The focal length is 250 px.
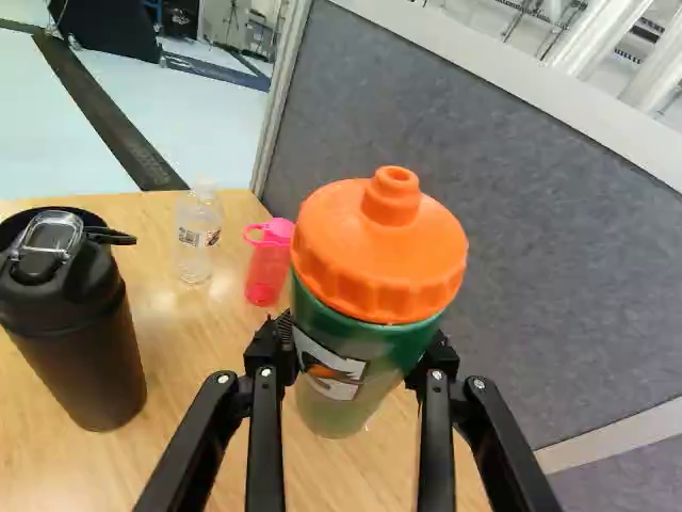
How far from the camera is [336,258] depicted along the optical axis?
0.238ft

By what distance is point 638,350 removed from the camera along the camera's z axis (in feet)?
0.997

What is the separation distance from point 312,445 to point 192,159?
86.43 inches

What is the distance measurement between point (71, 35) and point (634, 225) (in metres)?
4.368

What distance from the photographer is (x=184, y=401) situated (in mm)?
337

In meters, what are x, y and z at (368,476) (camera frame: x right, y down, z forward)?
(0.026, 0.304, 0.365)

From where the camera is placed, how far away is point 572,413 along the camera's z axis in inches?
14.51

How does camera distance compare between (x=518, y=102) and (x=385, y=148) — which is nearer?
(x=518, y=102)

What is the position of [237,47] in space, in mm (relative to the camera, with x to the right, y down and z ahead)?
(-2135, -4127, 4733)

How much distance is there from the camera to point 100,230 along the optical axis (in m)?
0.239

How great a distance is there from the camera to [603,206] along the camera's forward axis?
295 mm

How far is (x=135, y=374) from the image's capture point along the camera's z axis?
0.267 m

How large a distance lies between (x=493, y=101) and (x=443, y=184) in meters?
0.121

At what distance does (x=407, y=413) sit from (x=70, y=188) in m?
1.912

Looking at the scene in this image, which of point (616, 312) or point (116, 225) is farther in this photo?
point (116, 225)

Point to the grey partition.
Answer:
(429, 189)

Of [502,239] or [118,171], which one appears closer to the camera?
[502,239]

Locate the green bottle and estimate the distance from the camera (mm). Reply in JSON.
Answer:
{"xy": [343, 357], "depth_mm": 95}

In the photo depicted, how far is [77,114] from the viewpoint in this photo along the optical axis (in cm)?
172.9
